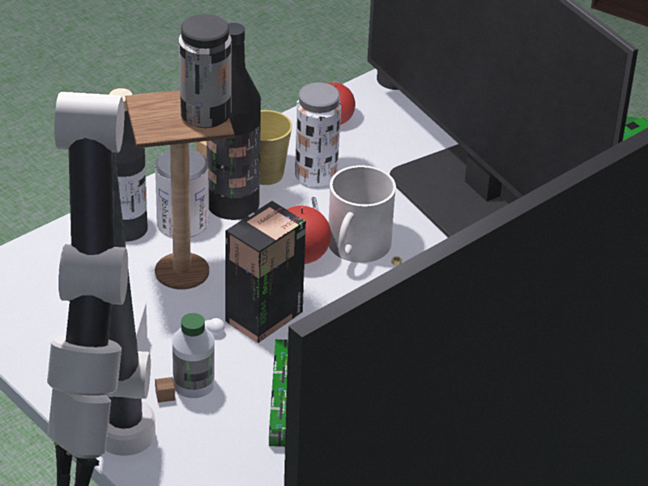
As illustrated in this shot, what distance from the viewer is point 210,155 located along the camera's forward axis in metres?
2.593

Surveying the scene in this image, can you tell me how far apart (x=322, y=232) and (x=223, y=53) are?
352 millimetres

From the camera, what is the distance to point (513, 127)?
2.537 meters

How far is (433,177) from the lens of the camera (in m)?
2.723

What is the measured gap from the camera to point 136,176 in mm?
2535

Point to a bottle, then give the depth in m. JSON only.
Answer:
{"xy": [240, 151], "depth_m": 2.570}

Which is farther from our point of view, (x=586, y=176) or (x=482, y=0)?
(x=482, y=0)

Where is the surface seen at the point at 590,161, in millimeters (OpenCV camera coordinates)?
(282, -86, 1952)

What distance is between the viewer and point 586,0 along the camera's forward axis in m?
4.516

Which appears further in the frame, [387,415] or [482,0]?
[482,0]

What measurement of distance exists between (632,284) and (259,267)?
0.499 m

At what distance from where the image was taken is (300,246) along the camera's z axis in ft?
7.921

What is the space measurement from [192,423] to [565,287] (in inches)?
22.05

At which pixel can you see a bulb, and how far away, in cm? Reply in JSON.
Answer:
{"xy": [215, 326], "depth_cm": 244.3}

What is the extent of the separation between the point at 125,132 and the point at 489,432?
0.720 metres

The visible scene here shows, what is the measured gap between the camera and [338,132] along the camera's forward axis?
8.750 feet

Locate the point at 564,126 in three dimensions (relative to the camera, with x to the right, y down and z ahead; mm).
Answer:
(317, -153, 2430)

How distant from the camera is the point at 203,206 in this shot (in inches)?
102.00

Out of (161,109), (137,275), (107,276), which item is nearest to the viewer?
(107,276)
